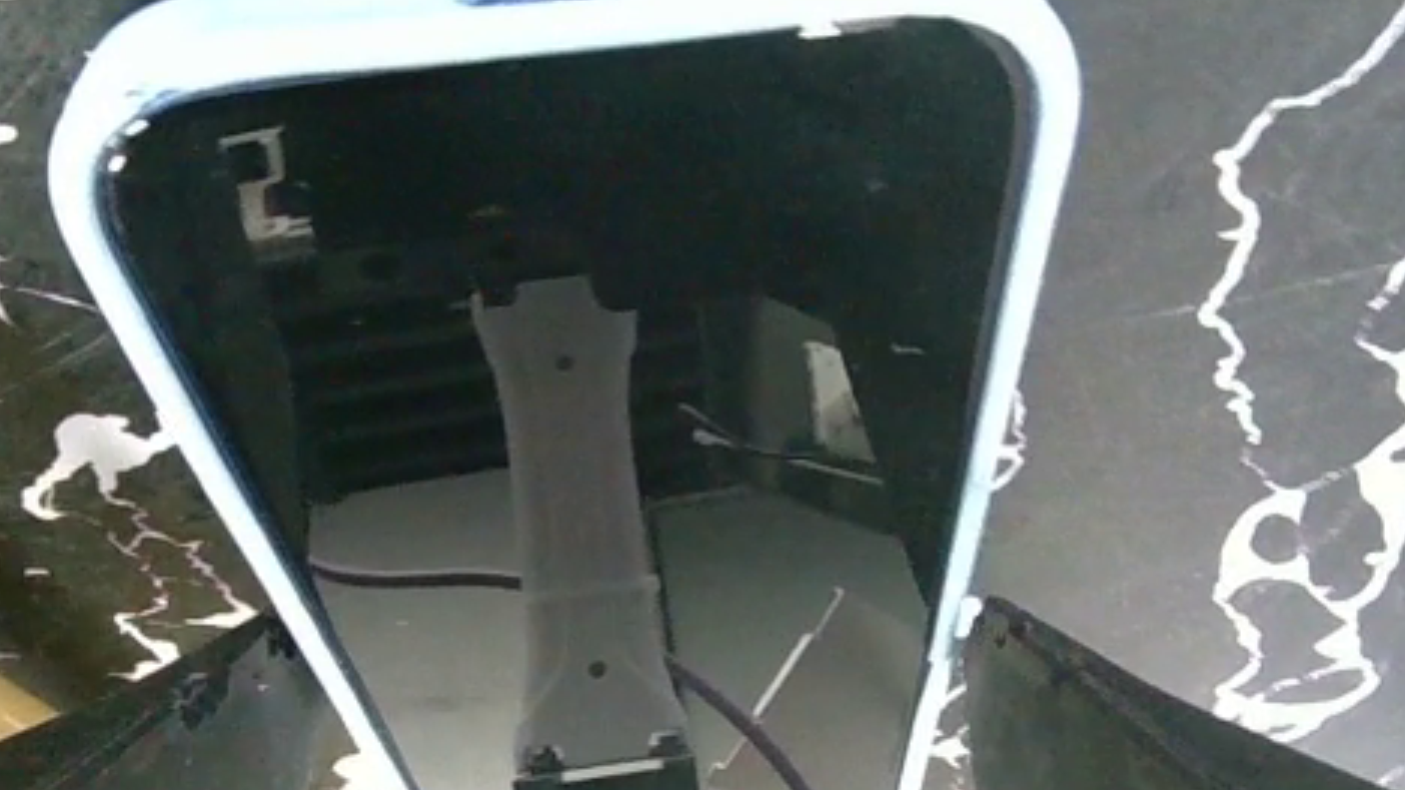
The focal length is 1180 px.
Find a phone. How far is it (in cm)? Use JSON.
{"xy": [565, 298], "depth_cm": 9.9}
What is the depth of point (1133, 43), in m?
0.095
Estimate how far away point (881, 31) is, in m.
0.082
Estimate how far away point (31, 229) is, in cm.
10.0
